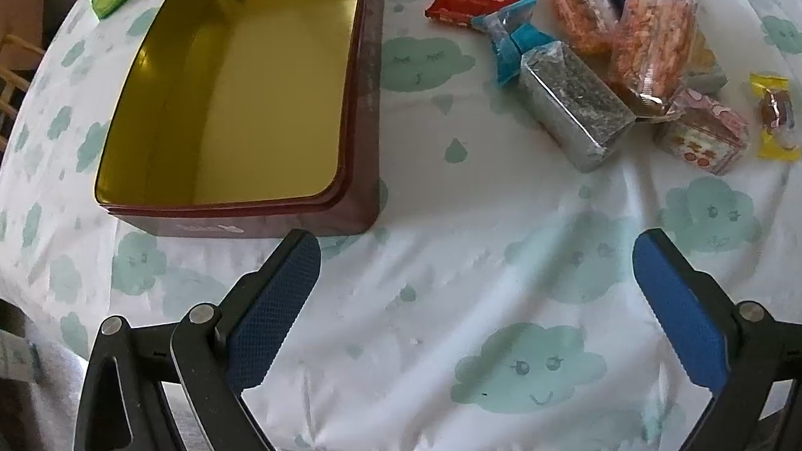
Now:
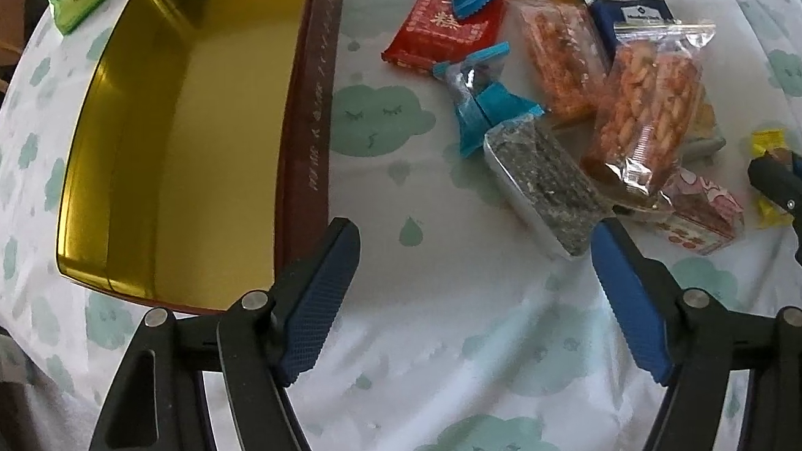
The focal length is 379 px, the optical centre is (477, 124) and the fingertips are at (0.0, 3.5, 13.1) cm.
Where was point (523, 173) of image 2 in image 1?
[555, 83]
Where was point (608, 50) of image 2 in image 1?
[618, 4]
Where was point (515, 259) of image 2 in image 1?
[551, 171]
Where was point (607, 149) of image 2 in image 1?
[623, 72]
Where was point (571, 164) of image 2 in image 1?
[595, 78]
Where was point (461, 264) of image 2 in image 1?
[502, 176]
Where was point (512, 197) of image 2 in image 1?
[545, 112]
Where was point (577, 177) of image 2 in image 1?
[601, 88]
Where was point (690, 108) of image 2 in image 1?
[690, 36]
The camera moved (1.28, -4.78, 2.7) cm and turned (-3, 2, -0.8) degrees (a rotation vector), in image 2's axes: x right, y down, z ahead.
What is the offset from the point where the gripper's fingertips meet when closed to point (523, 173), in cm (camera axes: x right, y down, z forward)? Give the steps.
In image 1: (555, 83)
Lens distortion: small
Without the rotation = (555, 83) rotated by (3, -2, 0.8) degrees = (542, 64)
Disparity in y = 64 − 173 = -109 px
Pixels from centre = 64 − 124 = -60 px
Depth = (focal length × move down − pixels from centre × move ahead) / disparity = (379 × (-4.78) − (-60) × 2.7) / (-109) = (-1811.62 − (-162)) / (-109) = -1649.62 / (-109) = 15.1 cm
Right of the camera = (x − centre x) × depth / focal length = (523 − 477) × 15.1 / 379 = 1.8 cm
Down from the camera = (y − centre y) × depth / focal length = (173 − 124) × 15.1 / 379 = 2.0 cm
Offset = (right, down, depth) − fingertips = (1.8, 2.0, 15.1) − (0.0, 3.5, 13.1) = (1.8, -1.5, 2.0) cm
Between the fingers? no
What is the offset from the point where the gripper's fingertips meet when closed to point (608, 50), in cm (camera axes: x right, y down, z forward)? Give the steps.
In image 1: (618, 4)
Lens distortion: too large to triangulate
Estimated depth ≈ 20.5 cm
Right of the camera ≈ 7.5 cm
Down from the camera ≈ -4.2 cm
Offset = (right, down, depth) − fingertips = (7.5, -4.2, 20.5) − (0.0, 3.5, 13.1) = (7.5, -7.7, 7.4) cm
Between the fingers? no
